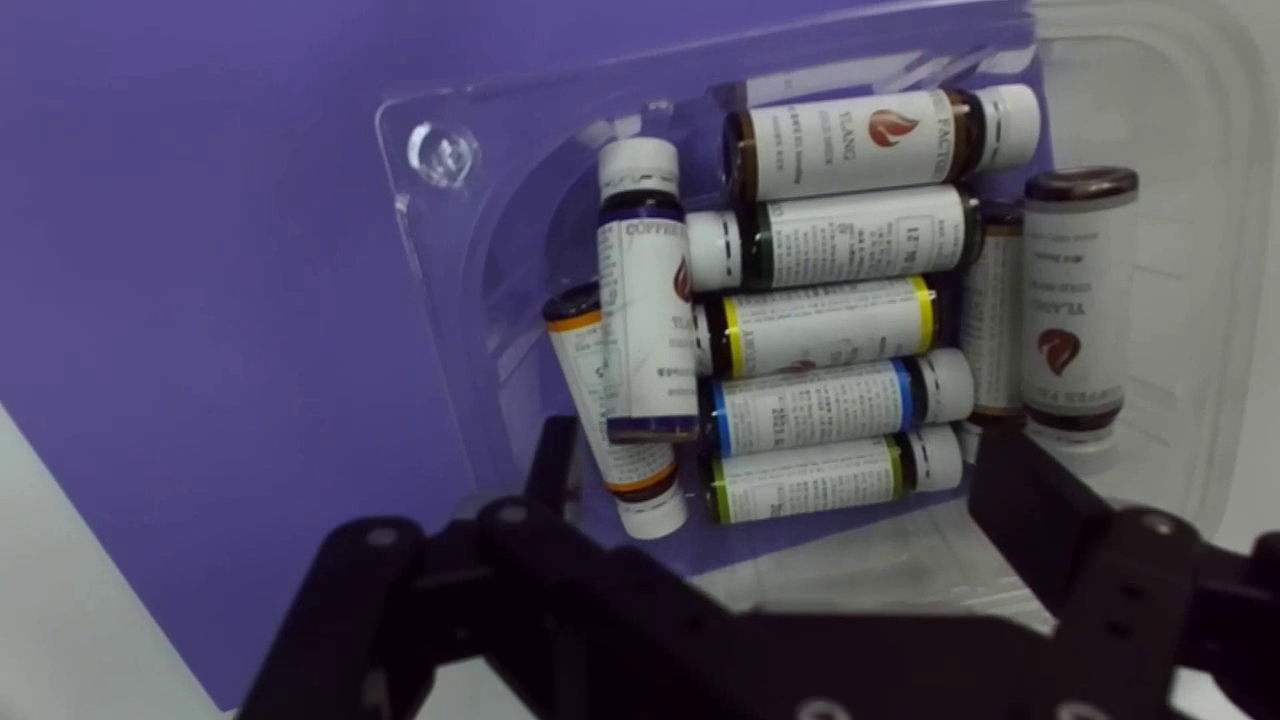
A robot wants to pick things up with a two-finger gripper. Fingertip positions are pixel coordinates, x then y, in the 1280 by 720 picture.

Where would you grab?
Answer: [[560, 321], [735, 315]]

